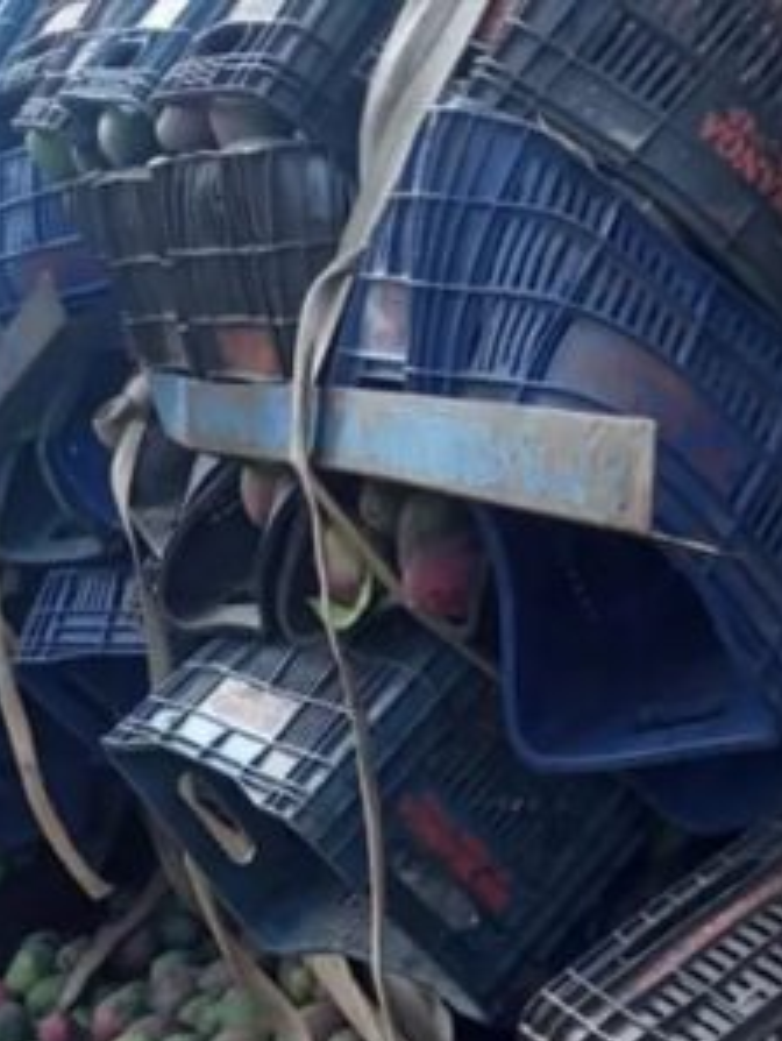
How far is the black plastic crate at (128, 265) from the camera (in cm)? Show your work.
Edge pixels: (108, 170), (170, 371)
True size ~ 27.0 cm
Size in the image = sqrt((170 - 108)**2 + (371 - 170)**2) = 210 px
Focal length ~ 2230 px
Distance from the camera = focal length * true size / size in the image = 2230 * 27.0 / 210 = 286.7 cm
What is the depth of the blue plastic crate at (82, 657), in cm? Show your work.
Edge pixels: (96, 564), (94, 751)
True size ~ 28.1 cm
Size in the image = sqrt((96 - 94)**2 + (751 - 564)**2) = 187 px
Distance from the camera = focal length * true size / size in the image = 2230 * 28.1 / 187 = 335.1 cm
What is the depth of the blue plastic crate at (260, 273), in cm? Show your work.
Edge pixels: (253, 142), (253, 379)
True size ~ 27.5 cm
Size in the image = 379 - 142 = 237 px
Distance from the camera = focal length * true size / size in the image = 2230 * 27.5 / 237 = 258.8 cm
